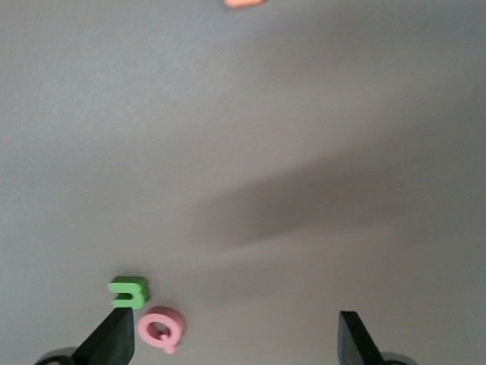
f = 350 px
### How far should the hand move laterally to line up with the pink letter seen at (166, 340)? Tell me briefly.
Estimate: 0.059m to the left.

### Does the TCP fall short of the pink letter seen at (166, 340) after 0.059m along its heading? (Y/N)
Y

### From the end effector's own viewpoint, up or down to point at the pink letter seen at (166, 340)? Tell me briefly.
Down, in the camera frame.

